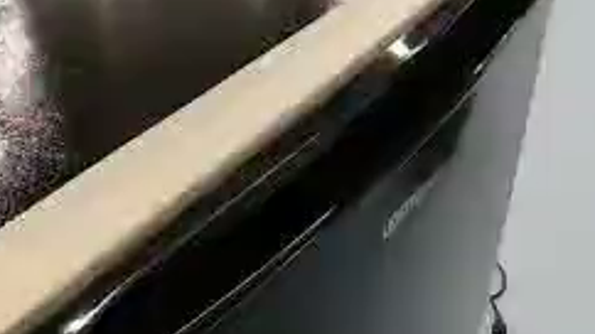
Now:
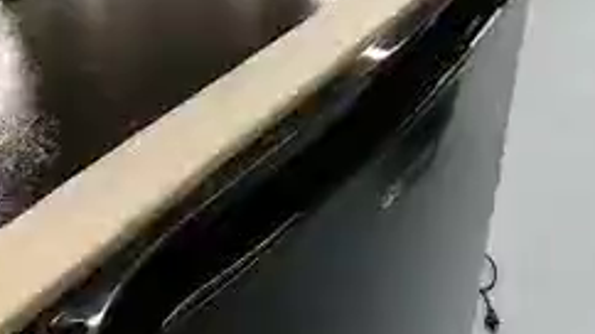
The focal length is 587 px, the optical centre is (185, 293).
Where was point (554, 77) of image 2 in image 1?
[572, 77]
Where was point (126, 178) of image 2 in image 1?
[106, 200]
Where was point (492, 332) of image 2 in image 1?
out of view
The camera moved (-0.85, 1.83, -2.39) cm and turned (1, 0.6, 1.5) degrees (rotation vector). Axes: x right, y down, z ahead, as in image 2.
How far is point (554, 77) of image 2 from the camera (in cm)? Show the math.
Match in image 1: (572, 77)
Lens distortion: small
Corrected for the turn = (572, 77) rotated by (-1, -0.6, -1.5) degrees = (555, 80)
Disparity in y = 80 - 77 = 3 px, too small to triangulate
Estimated depth ≈ 197.8 cm
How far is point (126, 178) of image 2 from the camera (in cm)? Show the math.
Match in image 1: (106, 200)
Lens distortion: small
Corrected for the turn = (106, 200) rotated by (-1, -0.6, -1.5) degrees = (98, 213)
Disparity in y = 213 - 178 = 35 px
Pixels from centre = 213 - 293 = -80 px
Depth = (focal length · move down - pixels from centre · move ahead) / disparity = (587 · 1.83 - (-80) · (-2.39)) / 35 = (1074.21 - 191.2) / 35 = 883.01 / 35 = 25.2 cm
